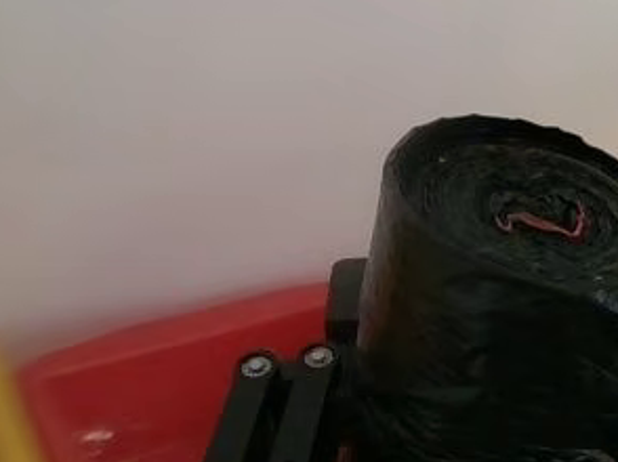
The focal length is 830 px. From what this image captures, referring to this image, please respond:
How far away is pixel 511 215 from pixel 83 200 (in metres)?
0.205

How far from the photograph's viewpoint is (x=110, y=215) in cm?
30.7

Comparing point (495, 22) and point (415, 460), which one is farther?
point (495, 22)

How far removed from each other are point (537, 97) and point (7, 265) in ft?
0.821

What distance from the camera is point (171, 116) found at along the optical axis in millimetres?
295

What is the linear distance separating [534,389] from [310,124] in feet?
0.751

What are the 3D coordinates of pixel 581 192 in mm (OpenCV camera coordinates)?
(45, -6, 131)

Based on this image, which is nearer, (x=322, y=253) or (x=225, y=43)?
(x=225, y=43)

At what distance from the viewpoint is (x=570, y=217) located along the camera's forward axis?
12.4 centimetres

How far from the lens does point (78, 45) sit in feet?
0.858

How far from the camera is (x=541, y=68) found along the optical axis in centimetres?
38.8

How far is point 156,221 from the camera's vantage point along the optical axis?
1.047ft

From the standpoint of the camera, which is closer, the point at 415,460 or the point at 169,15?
the point at 415,460

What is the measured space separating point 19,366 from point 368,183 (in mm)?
159

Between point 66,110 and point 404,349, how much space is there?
181 mm

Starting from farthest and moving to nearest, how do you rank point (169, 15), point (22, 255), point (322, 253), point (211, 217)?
point (322, 253) > point (211, 217) > point (22, 255) > point (169, 15)

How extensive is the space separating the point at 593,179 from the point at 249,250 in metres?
0.236

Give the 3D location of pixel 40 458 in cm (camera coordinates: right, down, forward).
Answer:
(-8.8, 7.6, 29.3)

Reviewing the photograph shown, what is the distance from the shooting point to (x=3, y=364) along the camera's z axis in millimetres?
331

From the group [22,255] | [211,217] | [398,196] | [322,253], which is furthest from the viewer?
[322,253]

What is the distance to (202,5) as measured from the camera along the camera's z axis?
27.6 cm

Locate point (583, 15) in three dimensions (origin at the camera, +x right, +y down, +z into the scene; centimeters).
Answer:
(13.1, -10.3, 38.0)

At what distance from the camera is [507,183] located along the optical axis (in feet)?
0.425
